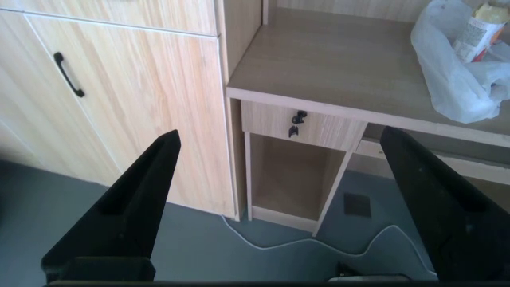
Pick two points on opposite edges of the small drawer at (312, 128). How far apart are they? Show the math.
Real span ≈ 28.5 cm
Opposite edges: (242, 115), (360, 137)
Apparent span = √((360 − 242)² + (137 − 115)²) = 120 px
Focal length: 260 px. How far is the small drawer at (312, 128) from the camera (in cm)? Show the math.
Distance = focal length × real span / apparent span = 260 × 28.5 / 120 = 61.8 cm
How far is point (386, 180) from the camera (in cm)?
123.1
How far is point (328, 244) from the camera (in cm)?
105.6
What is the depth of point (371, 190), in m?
1.198
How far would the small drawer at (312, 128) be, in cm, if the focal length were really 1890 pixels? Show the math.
Distance = focal length × real span / apparent span = 1890 × 28.5 / 120 = 448.9 cm
